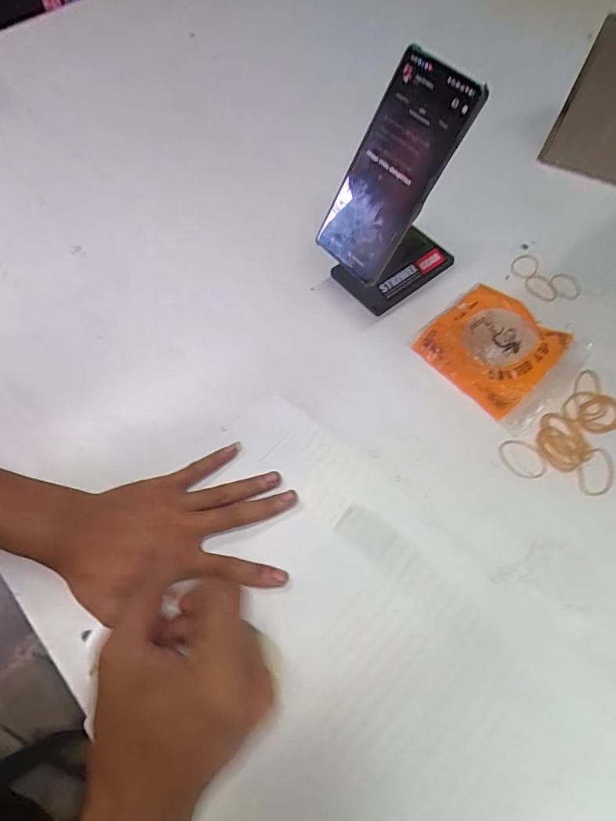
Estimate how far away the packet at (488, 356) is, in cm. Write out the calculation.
Edge pixels: (449, 307), (556, 397)
Actual size ≈ 13.3 cm
Apparent size = sqrt((556 - 449)^2 + (397 - 307)^2) = 140 px
Focal length ≈ 450 px
Depth = focal length * actual size / apparent size = 450 * 13.3 / 140 = 42.8 cm
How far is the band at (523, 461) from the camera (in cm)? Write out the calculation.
Edge pixels: (499, 459), (543, 459)
Actual size ≈ 3.9 cm
Apparent size = 543 - 499 = 44 px
Depth = focal length * actual size / apparent size = 450 * 3.9 / 44 = 39.9 cm
